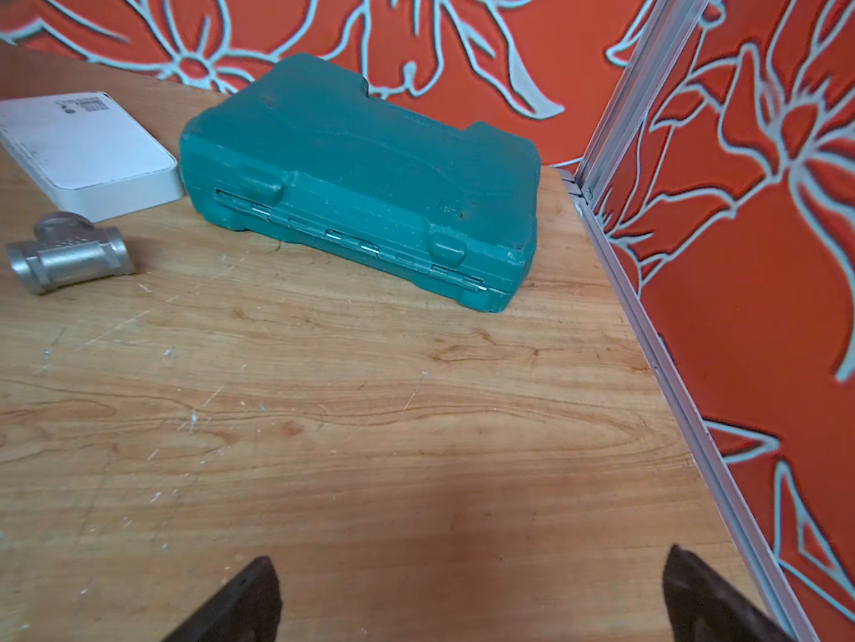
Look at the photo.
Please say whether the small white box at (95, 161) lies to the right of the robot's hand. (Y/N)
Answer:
N
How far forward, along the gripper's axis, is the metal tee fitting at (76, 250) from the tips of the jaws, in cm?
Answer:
14.8 centimetres
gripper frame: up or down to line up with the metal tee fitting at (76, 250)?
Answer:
up
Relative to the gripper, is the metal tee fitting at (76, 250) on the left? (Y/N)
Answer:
Y
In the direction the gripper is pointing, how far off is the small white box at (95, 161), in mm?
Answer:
214 millimetres
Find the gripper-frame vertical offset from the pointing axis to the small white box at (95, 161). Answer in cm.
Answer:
up by 7.3 centimetres
